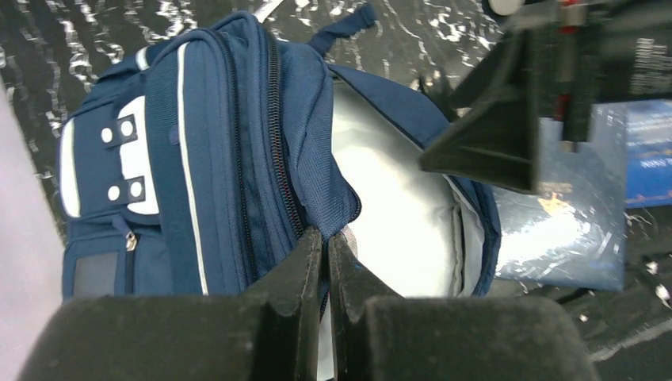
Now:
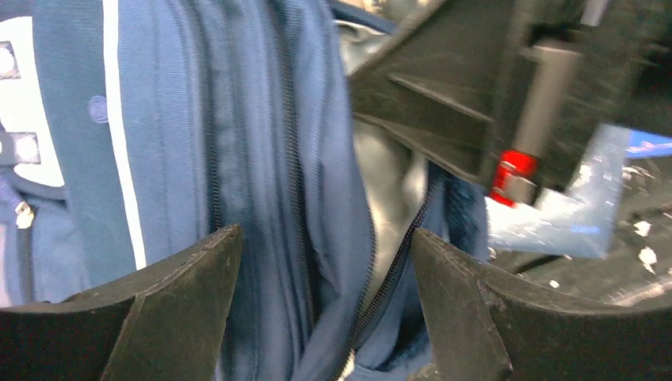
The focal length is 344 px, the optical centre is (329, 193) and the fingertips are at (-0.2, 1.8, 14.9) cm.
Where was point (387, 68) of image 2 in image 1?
[455, 142]
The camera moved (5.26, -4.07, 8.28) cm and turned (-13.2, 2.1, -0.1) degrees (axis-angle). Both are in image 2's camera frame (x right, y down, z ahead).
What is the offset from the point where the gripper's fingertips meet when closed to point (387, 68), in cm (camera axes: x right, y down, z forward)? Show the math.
In image 1: (455, 142)
Lens distortion: small
With the camera's turn undone = (455, 142) rotated by (13.2, -2.1, 0.1) degrees = (448, 58)
Shift in x = 448 - 387 = 61 px
Pixels from centre = 448 - 329 = 119 px
Depth = (focal length * move right - pixels from centre * move ahead) / shift = (344 * 5.26 - 119 * 8.28) / 61 = (1809.44 - 985.32) / 61 = 824.12 / 61 = 13.5 cm
Right of the camera = (x - centre x) * depth / focal length = (387 - 329) * 13.5 / 344 = 2.3 cm
Down from the camera = (y - centre y) * depth / focal length = (68 - 193) * 13.5 / 344 = -4.9 cm
From the fingertips = (right, down, depth) - fingertips = (2.3, -4.9, 13.5) - (-0.2, 1.8, 14.9) = (2.5, -6.7, -1.4) cm
Between the fingers? no
